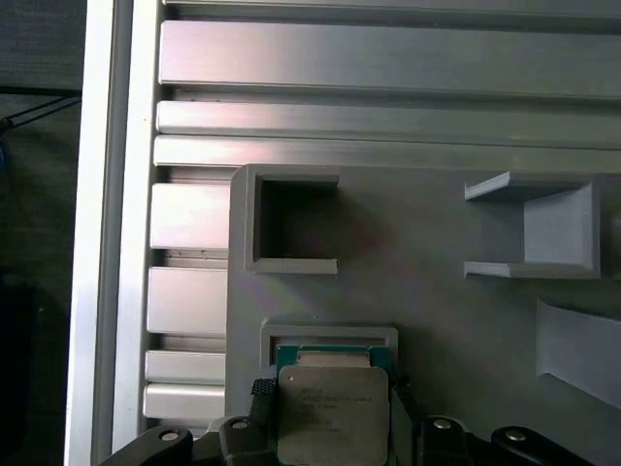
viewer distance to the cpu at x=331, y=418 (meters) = 0.142
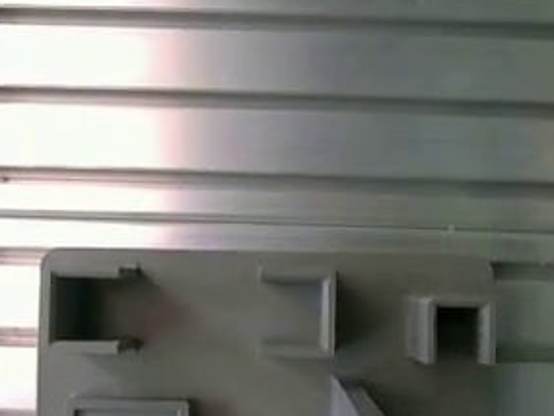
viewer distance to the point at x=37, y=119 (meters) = 0.386
